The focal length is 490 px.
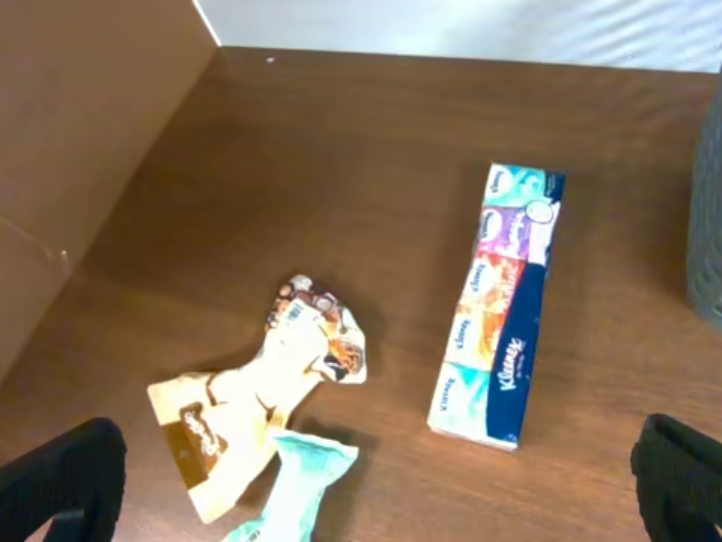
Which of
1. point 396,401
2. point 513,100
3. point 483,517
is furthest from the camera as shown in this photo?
point 513,100

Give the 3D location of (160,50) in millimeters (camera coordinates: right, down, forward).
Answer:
(-283, -312, 711)

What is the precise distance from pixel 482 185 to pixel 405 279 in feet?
0.469

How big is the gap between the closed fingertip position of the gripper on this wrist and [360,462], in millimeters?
378

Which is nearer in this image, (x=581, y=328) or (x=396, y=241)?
(x=581, y=328)

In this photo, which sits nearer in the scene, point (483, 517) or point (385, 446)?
point (483, 517)

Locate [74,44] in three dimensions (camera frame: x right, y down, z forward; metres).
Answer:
(-0.336, -0.267, 0.598)

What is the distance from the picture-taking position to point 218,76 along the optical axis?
77.4 cm

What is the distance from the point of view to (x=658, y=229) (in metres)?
0.471

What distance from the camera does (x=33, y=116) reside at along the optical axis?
0.575 metres

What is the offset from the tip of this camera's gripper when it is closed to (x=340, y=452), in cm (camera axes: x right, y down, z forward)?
(-2.4, 12.8, 34.2)

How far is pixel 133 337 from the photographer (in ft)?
1.901

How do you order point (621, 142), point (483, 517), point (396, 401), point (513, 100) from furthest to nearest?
point (513, 100) > point (621, 142) > point (396, 401) > point (483, 517)

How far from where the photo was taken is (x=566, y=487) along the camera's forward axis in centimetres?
39.1

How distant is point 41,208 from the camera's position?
60.3 cm

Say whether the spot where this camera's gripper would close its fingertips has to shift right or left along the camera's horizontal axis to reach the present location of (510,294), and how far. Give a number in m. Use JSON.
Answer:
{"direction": "right", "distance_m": 0.126}

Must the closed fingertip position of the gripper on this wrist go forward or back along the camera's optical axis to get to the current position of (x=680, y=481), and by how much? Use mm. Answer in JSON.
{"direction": "back", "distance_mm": 27}

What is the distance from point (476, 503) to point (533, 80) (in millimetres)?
499

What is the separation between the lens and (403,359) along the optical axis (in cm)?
48.1

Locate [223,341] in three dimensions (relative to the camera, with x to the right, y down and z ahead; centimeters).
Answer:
(-14.9, 7.6, 54.5)

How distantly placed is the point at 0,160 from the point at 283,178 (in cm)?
30.1

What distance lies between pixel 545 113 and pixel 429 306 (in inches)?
11.22

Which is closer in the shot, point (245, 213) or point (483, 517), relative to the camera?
point (483, 517)

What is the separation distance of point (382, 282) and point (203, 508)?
27.2cm

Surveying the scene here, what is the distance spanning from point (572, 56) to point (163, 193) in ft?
1.848

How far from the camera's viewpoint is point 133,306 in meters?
0.601

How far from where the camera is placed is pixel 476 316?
422 millimetres
